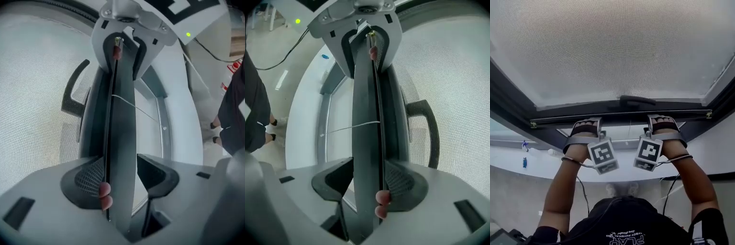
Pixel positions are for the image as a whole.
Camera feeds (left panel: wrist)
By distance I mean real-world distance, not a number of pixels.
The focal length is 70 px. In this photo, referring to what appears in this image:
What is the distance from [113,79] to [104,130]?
3.65 inches

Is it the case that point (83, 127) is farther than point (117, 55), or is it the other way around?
point (117, 55)

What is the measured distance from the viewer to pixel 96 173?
0.067 m

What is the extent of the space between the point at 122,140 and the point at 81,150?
0.198 feet

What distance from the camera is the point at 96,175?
0.067 meters

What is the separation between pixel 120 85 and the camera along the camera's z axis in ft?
0.409

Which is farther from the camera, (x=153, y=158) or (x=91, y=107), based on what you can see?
(x=91, y=107)

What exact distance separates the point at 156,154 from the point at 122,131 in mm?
593

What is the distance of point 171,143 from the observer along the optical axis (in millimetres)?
567

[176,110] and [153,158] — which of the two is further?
[176,110]

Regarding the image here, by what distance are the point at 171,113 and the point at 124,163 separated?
714 millimetres

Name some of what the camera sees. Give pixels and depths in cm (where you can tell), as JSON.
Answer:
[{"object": "thin cord", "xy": [130, 104]}, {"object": "bar", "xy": [121, 144], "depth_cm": 11.1}]

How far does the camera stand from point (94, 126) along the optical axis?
9.5 cm

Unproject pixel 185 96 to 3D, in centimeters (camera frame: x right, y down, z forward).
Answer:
(58.6, -23.9, 53.0)

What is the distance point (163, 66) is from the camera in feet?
1.332

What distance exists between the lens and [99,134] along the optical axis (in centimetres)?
9.6

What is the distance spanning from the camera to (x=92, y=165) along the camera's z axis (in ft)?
0.203

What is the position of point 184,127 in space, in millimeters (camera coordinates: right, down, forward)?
(542, 41, 518)
